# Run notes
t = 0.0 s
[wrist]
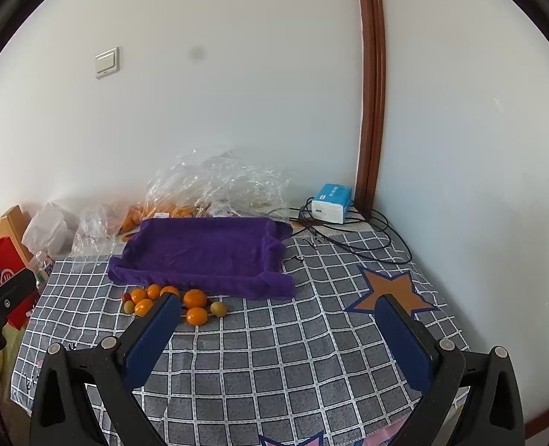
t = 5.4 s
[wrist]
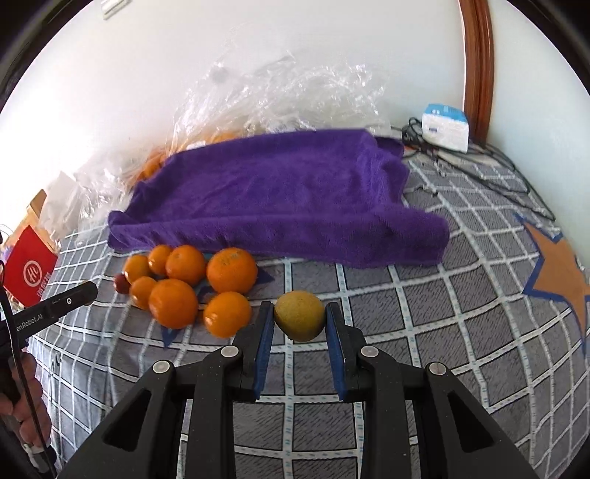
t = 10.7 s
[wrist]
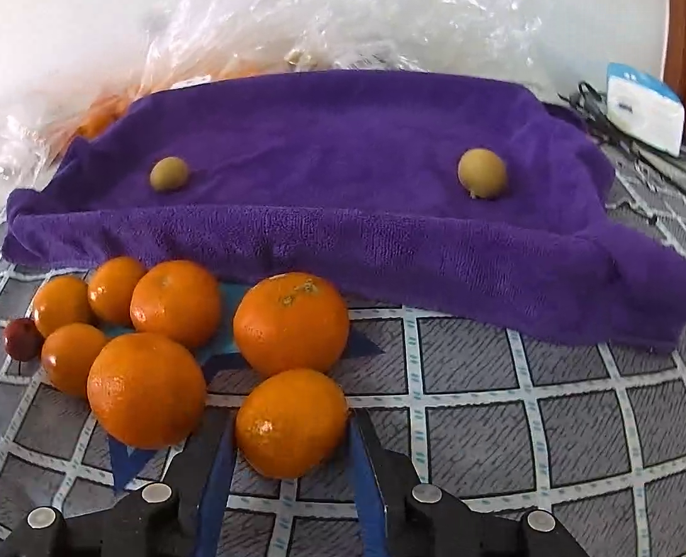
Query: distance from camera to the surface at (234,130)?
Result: 29.1 cm.
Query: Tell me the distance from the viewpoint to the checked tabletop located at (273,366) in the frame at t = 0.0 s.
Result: 27.4 cm.
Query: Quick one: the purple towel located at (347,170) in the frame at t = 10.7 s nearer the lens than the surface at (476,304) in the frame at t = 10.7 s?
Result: No.
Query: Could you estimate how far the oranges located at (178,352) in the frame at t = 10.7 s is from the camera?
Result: 11.8 cm.
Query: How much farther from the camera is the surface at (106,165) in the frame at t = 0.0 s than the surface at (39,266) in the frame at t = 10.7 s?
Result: 37.6 cm.
